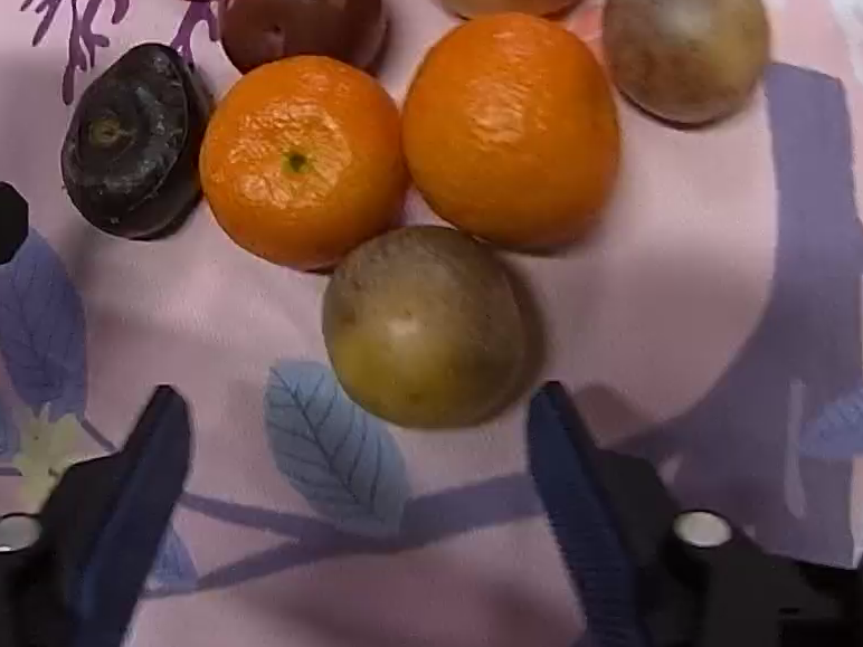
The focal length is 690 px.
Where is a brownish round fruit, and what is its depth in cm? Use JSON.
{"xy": [427, 326], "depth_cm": 12.2}
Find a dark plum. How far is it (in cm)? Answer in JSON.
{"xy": [300, 8], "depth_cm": 15.1}
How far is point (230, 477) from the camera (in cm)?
14.8
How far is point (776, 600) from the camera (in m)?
0.058
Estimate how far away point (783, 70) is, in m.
0.145
